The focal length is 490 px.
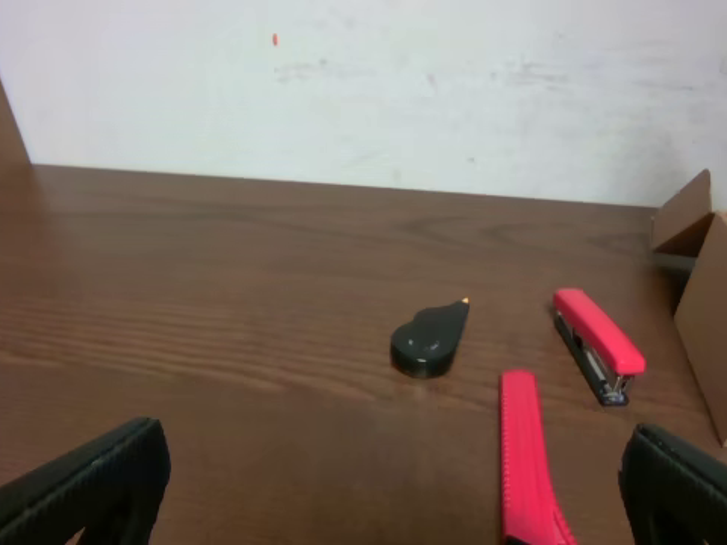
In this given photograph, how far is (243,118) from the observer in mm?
595

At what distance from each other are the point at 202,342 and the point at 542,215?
390 millimetres

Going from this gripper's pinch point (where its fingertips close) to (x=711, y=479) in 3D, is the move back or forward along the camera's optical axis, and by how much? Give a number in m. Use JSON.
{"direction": "back", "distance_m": 0.027}

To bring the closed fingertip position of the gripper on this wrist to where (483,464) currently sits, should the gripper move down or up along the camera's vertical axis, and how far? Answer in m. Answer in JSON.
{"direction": "down", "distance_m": 0.077}

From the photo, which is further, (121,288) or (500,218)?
(500,218)

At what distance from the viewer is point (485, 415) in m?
0.310

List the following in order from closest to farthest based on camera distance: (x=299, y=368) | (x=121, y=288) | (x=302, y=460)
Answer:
(x=302, y=460) → (x=299, y=368) → (x=121, y=288)

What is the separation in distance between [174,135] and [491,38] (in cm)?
39.2

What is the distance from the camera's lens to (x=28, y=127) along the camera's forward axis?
648 millimetres

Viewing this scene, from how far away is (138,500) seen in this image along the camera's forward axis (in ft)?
0.298

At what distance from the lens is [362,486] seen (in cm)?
26.8

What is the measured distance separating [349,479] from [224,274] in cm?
23.9

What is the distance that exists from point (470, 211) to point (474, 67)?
15.5cm

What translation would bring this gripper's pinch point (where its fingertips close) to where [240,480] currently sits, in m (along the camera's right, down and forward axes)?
(-0.072, 0.080, 0.178)

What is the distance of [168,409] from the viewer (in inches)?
12.47

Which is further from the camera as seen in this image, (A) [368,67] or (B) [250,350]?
(A) [368,67]

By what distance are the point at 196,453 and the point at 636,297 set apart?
37.0 cm

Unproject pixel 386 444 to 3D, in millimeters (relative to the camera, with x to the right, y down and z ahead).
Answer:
(14, 102, 293)

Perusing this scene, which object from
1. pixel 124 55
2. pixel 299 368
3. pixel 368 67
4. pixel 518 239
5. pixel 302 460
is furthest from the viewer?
pixel 124 55

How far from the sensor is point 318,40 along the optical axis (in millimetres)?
531

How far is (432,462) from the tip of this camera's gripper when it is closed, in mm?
203

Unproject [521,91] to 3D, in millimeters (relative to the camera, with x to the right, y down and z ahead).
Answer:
(173, -197, 525)

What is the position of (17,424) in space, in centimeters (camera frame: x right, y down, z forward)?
(-20.9, 9.2, 30.8)

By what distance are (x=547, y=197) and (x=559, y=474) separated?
0.395 m

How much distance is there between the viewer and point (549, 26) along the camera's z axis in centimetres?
48.6

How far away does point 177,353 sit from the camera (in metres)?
0.361

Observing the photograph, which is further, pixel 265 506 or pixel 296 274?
pixel 296 274
